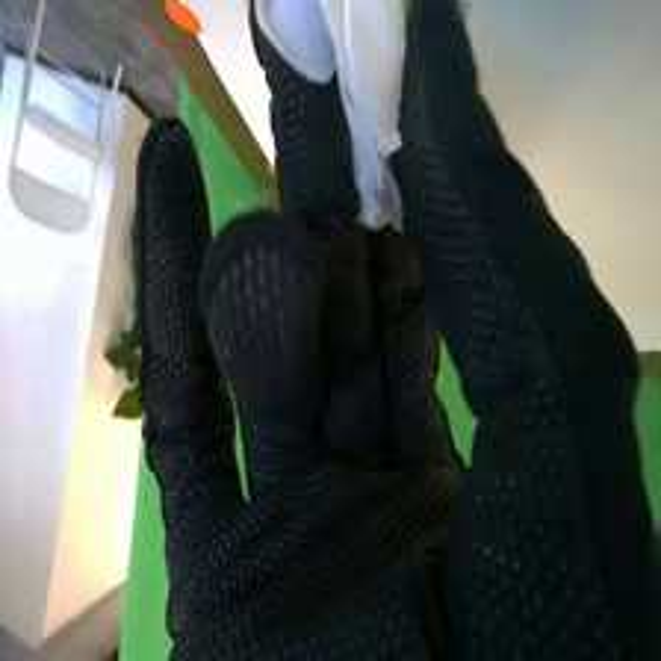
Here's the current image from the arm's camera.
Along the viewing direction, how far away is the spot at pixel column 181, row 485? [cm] Approx. 10.2 cm
